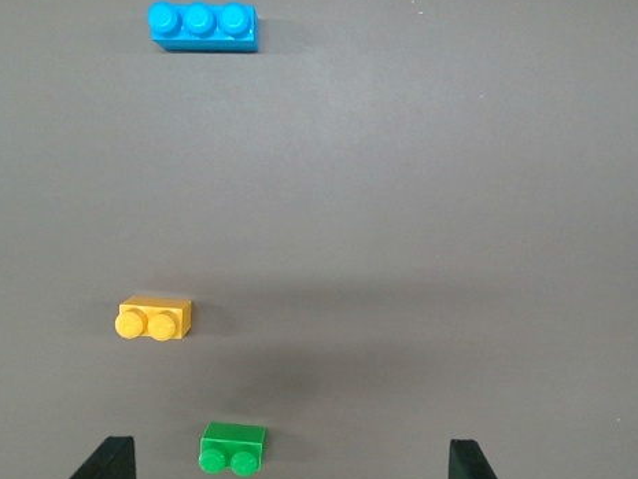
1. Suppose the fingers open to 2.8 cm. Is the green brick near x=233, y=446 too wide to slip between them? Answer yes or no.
yes
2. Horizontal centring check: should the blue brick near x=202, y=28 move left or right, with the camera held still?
right
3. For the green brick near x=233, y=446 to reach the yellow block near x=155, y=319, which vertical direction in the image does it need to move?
up
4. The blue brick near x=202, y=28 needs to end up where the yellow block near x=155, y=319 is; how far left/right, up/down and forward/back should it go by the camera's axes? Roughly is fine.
5 cm to the left, then 26 cm down, then 4 cm forward
